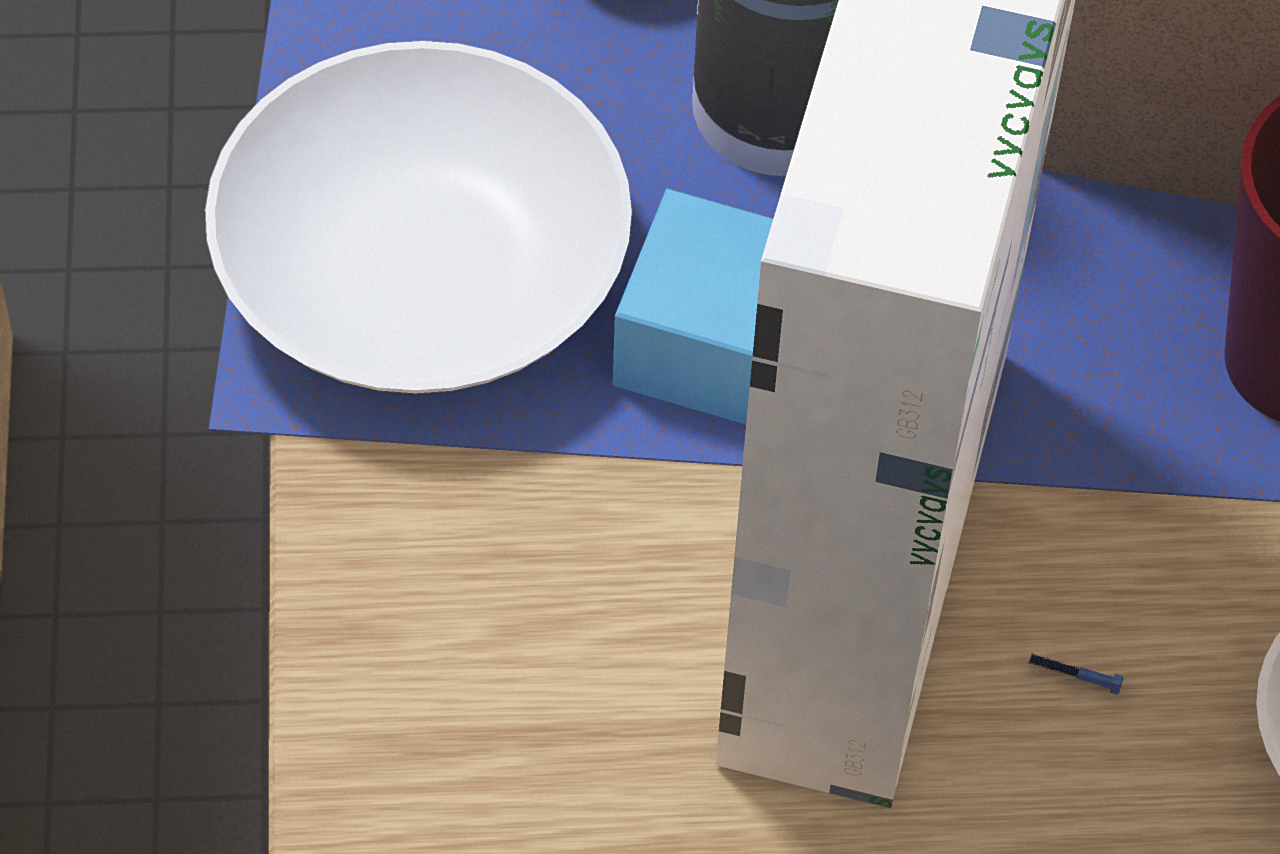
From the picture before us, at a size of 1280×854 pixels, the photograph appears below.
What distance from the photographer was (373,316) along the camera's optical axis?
1.26m

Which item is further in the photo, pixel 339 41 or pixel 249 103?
pixel 249 103

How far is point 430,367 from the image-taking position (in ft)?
4.10

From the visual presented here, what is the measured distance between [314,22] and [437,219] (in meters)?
0.10

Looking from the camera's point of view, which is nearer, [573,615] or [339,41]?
[573,615]

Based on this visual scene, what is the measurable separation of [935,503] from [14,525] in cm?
103.9

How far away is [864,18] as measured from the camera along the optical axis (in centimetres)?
98.8

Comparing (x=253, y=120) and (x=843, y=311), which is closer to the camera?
(x=843, y=311)

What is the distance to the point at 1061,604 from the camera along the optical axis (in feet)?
4.00

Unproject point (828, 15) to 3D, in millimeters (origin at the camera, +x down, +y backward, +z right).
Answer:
(-133, -1231, 61)

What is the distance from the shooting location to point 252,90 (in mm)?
2129

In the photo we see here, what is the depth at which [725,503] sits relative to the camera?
1236 millimetres

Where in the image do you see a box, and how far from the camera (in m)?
[878, 375], 0.977 m

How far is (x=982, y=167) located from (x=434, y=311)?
0.34 metres

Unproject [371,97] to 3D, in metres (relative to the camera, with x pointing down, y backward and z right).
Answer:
(-0.112, -1.293, -0.091)

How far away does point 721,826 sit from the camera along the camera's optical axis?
117.5 centimetres

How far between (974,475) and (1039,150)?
156 mm

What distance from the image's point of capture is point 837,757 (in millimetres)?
1158

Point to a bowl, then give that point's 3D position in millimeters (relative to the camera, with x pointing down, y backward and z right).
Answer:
(418, 216), at (-71, -1286, -75)
